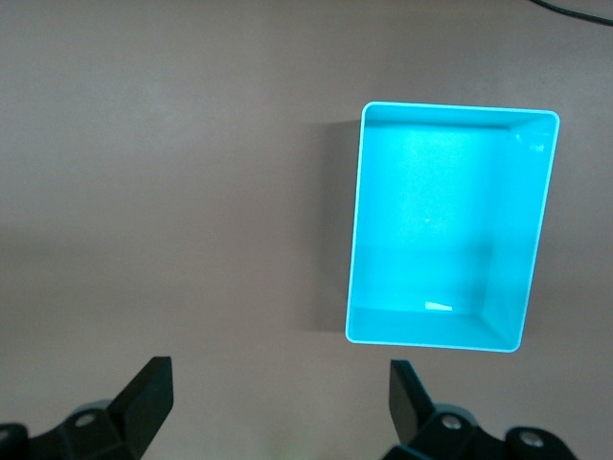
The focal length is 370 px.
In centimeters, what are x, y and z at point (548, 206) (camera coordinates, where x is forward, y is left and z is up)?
(56.4, -36.8, 3.8)

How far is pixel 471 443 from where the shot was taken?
3.83 inches

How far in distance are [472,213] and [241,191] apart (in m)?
0.360

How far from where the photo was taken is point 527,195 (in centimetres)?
50.2

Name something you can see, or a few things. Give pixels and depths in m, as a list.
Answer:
- turquoise bin (459, 111): 0.452 m

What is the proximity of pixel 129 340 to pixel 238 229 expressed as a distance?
0.923 feet

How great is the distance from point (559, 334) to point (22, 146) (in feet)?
3.013

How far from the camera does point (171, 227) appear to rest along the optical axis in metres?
0.596

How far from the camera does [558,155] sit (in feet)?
1.800

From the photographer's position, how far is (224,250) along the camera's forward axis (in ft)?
1.970

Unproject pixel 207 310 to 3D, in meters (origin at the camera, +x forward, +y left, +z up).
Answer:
(0.622, 0.170, -0.132)

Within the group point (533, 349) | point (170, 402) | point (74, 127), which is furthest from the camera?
point (533, 349)

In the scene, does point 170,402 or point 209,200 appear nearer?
point 170,402

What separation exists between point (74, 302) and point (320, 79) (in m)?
0.550

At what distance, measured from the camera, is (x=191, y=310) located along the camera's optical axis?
2.044 ft

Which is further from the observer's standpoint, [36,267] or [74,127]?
[36,267]

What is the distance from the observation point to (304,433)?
26.06 inches

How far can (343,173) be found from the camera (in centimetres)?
56.8
